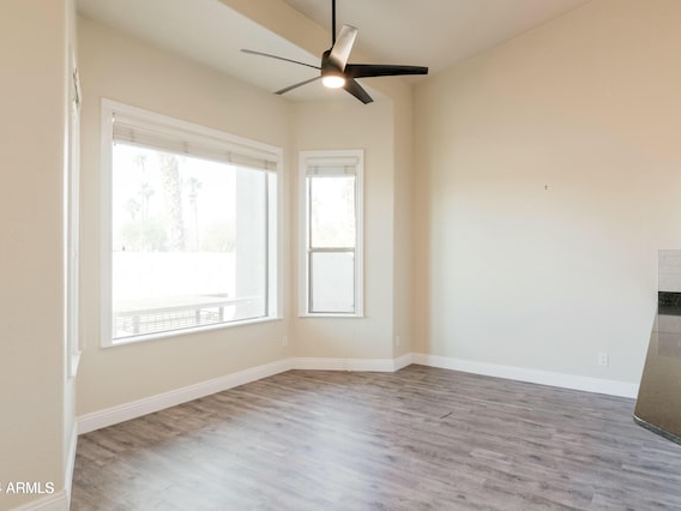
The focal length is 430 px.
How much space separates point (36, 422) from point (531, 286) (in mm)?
4342

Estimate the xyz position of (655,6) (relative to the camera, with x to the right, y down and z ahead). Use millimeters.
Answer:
(2959, -2337, 3928)

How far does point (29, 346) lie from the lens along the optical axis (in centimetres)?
211

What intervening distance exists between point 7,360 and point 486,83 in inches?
195

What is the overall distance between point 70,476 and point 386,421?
2173mm

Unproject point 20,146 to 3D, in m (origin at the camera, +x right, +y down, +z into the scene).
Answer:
(-1.52, -0.52, 2.08)

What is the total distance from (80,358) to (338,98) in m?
3.66

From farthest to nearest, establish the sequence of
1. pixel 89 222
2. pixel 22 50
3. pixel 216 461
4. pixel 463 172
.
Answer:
pixel 463 172 → pixel 89 222 → pixel 216 461 → pixel 22 50

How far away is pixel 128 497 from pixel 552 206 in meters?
4.40

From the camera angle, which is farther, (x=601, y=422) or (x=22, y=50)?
(x=601, y=422)

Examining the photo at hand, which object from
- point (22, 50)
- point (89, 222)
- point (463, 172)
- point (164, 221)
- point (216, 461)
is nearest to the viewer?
point (22, 50)

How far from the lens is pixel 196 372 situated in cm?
411

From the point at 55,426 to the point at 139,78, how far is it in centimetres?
279

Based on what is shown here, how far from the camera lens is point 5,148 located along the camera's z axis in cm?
204

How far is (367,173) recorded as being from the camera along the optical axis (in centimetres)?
508

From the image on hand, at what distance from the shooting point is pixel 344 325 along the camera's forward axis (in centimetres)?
509

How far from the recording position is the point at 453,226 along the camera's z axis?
16.8ft

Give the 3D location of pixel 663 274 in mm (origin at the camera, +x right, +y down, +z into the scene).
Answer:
(2986, 172, 3858)

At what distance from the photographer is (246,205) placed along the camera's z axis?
488 cm

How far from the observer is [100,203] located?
11.3 ft

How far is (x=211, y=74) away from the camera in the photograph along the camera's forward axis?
4.23 meters

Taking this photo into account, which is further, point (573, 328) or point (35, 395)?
point (573, 328)

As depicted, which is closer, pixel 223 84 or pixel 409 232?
pixel 223 84
